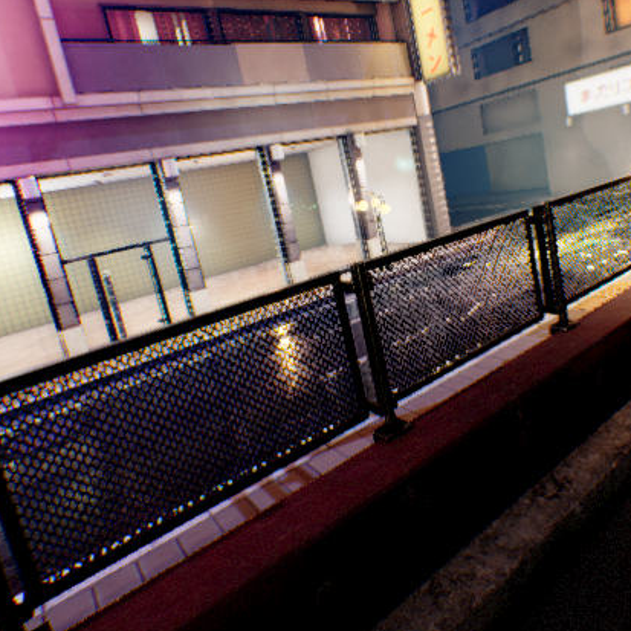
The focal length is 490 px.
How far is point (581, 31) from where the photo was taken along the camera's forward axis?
62.1ft

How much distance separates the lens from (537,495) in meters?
3.81

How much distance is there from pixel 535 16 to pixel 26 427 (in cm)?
2472

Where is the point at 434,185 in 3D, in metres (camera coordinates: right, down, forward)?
(4.28, -4.67, 16.57)

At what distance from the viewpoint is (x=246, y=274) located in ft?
65.1

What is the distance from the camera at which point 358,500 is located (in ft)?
10.3

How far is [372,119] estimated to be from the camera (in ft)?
49.3

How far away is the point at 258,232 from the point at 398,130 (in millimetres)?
8250

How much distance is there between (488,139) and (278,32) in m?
15.1

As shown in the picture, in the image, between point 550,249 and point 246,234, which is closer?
point 550,249

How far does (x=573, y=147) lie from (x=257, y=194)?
15.1 meters

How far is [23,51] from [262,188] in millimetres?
11466

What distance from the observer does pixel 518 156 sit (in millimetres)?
28778

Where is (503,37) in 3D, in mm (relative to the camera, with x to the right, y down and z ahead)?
(9564, -14209, 22246)

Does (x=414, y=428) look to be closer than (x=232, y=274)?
Yes

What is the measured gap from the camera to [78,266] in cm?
1864

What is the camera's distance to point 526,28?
832 inches

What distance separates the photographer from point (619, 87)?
18.2 metres

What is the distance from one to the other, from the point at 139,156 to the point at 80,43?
126 inches

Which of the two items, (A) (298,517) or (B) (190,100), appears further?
(B) (190,100)

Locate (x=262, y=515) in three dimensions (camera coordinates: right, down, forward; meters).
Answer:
(-0.29, 1.19, 3.26)

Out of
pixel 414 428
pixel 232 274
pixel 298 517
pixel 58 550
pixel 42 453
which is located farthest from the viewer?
pixel 232 274

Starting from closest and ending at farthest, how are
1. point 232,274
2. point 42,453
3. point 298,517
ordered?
point 298,517, point 42,453, point 232,274
